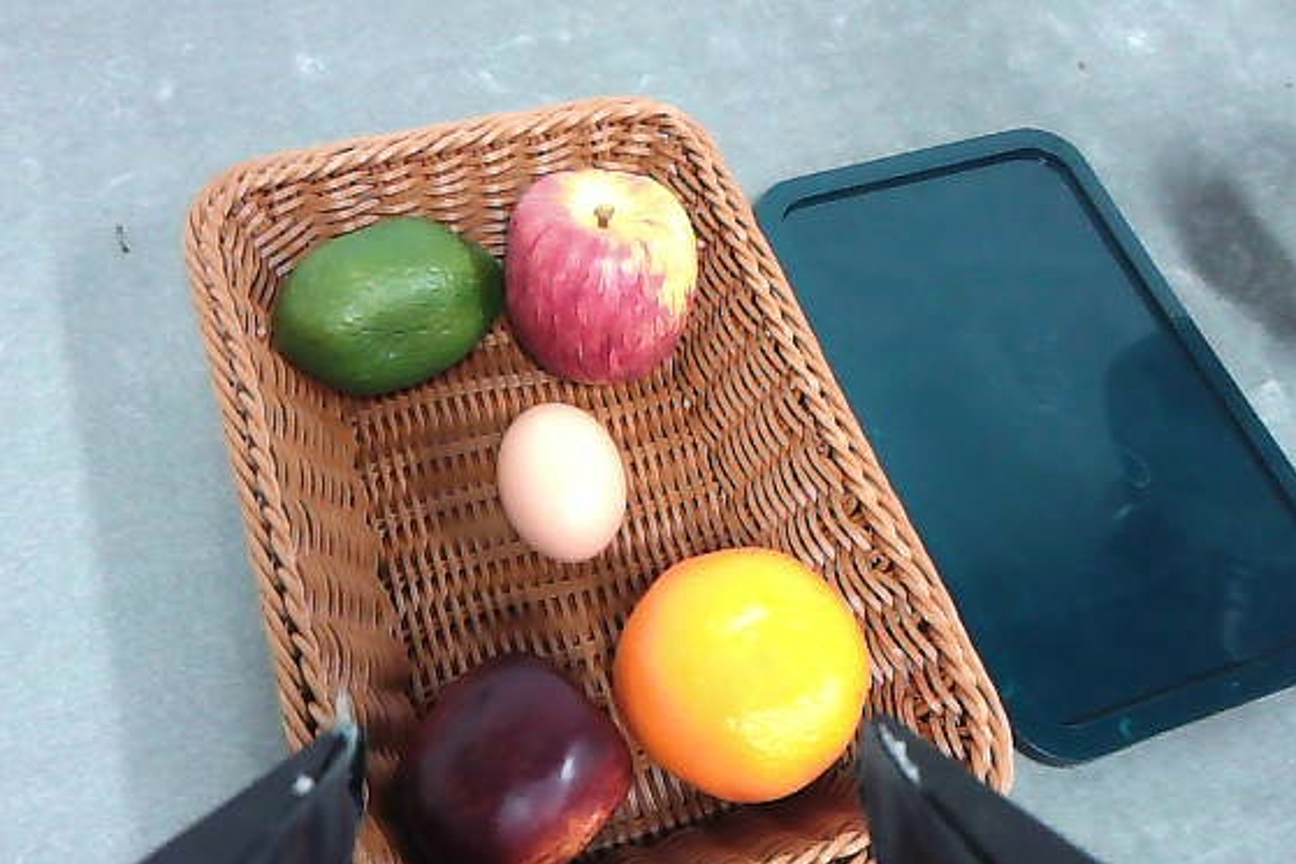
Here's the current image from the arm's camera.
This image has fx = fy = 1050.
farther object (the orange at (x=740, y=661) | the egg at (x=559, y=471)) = The egg
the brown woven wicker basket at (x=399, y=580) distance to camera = 37cm
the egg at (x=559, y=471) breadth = 4cm
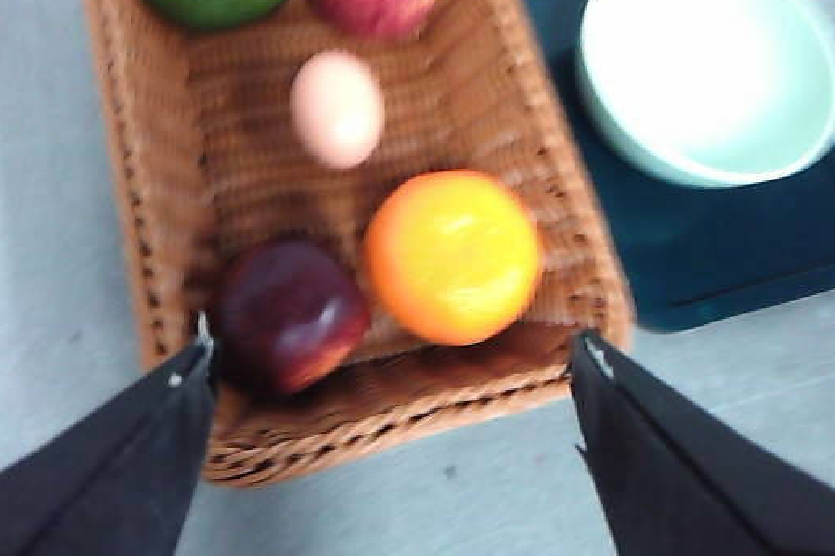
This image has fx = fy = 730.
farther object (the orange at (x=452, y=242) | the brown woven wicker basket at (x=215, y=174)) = The brown woven wicker basket
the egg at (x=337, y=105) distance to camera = 34cm
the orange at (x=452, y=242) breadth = 7cm
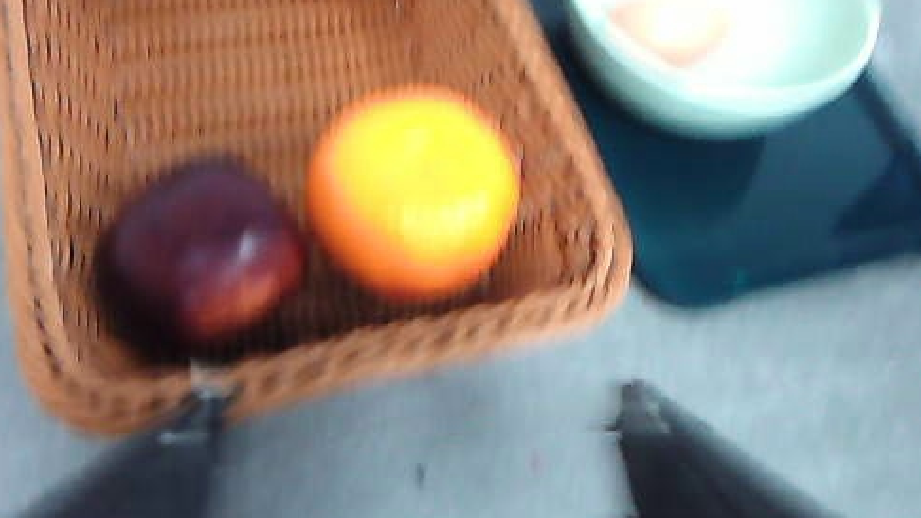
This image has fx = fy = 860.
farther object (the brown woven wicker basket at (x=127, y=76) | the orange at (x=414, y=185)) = The brown woven wicker basket
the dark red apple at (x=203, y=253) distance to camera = 27cm
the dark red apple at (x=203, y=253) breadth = 6cm
